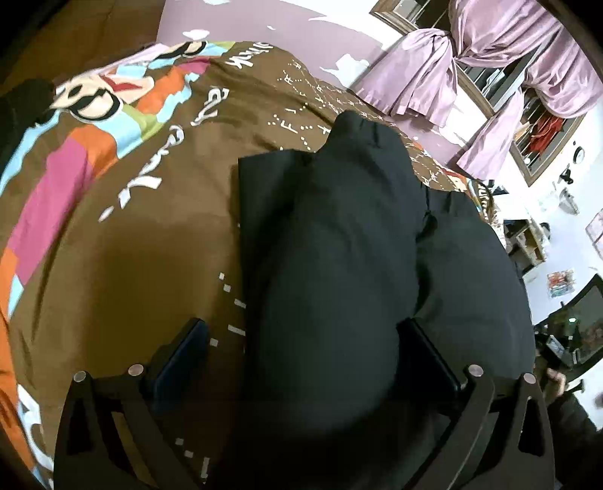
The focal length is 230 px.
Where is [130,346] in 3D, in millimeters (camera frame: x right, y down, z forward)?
(-94, 51, 93)

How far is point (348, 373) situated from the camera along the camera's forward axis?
8.2 centimetres

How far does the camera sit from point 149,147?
0.723 feet

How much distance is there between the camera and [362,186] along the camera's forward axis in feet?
0.407

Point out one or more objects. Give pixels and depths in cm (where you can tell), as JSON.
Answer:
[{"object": "brown patterned cover", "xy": [143, 226], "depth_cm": 14.2}, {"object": "large black garment", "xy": [339, 264]}]

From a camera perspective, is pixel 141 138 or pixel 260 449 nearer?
pixel 260 449

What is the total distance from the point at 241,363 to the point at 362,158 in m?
0.134

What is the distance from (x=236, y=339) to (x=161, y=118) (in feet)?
1.222

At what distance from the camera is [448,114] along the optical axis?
0.837 metres

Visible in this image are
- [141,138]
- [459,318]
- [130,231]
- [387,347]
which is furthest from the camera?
[141,138]

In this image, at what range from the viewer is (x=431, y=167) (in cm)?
52.8

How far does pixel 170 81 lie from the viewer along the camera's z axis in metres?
0.326

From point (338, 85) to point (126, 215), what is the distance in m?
1.047

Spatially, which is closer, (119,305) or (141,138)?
(119,305)

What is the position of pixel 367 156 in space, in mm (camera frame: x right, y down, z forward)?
(40, -59, 129)

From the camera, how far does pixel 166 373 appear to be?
2.53 inches

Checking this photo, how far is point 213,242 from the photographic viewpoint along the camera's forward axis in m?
0.149

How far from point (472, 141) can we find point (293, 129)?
4.381 ft
